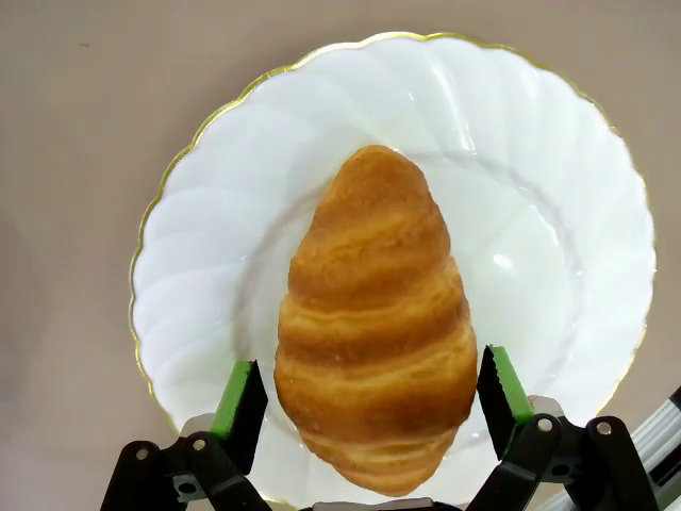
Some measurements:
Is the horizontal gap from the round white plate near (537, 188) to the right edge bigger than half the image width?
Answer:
no
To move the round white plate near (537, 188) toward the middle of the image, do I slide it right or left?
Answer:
left
